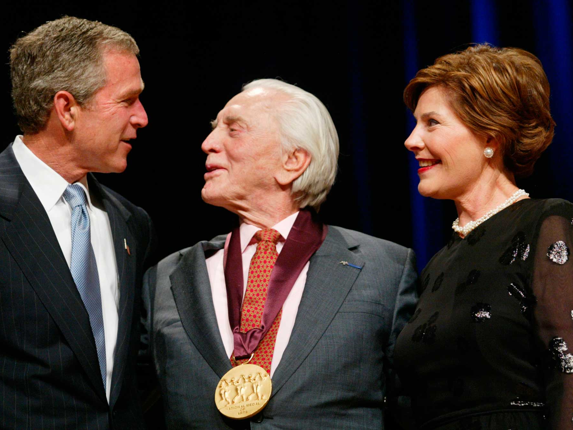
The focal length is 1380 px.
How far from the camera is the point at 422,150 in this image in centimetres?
469

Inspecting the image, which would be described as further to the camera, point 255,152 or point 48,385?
point 255,152

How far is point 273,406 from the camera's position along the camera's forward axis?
4.41m

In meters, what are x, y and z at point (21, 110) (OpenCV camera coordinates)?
(-0.96, -0.38, 4.99)

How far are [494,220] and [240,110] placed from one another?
5.00ft

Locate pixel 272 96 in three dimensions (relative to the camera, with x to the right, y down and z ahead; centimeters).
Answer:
(-6, -48, 559)

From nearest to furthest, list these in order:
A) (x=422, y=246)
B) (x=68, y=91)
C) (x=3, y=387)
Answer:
(x=3, y=387)
(x=68, y=91)
(x=422, y=246)

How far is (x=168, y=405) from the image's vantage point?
4.74 meters

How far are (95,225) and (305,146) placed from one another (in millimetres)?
971

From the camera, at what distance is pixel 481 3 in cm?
597

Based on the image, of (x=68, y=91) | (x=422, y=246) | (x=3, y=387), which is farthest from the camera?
(x=422, y=246)

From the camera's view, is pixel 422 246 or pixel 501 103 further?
pixel 422 246

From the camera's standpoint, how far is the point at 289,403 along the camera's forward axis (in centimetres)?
442

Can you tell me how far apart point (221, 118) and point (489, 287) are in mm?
1940

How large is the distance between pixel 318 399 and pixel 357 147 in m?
2.53

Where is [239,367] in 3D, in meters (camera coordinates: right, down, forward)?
(-0.15, 0.50, 4.49)

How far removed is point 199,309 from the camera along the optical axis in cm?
487

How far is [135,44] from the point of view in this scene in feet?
17.6

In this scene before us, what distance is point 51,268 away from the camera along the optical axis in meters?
4.33

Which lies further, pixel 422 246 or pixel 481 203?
pixel 422 246

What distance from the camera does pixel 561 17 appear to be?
5558 millimetres

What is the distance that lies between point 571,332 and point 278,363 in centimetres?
129

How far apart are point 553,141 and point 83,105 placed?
6.23 ft
